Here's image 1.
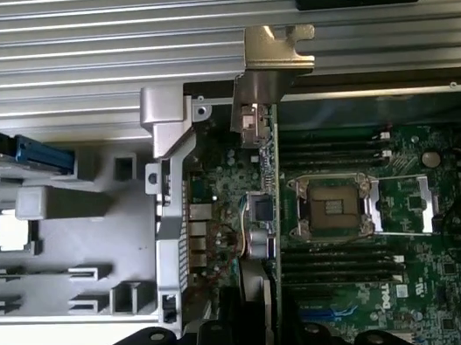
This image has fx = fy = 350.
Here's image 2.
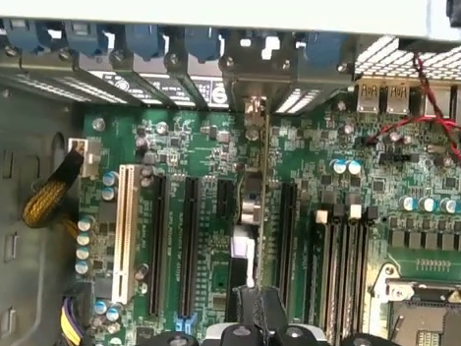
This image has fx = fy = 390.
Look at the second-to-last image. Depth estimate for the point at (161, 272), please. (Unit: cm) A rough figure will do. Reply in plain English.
25 cm or so.

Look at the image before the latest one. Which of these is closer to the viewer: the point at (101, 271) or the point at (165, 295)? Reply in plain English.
Going with the point at (165, 295).

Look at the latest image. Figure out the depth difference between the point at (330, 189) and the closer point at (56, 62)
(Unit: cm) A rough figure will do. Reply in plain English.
Around 11 cm, I think.

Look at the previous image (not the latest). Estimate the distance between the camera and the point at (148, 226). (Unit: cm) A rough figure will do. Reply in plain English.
42 cm.

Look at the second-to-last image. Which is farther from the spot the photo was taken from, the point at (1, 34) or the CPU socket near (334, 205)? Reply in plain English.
The point at (1, 34) is more distant.

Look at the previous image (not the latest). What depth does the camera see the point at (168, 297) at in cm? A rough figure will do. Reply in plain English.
It's about 25 cm away.

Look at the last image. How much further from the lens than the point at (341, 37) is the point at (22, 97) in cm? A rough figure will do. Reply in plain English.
Around 7 cm deeper.

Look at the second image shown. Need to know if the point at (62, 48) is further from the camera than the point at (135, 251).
no

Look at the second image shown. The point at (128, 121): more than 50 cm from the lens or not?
no

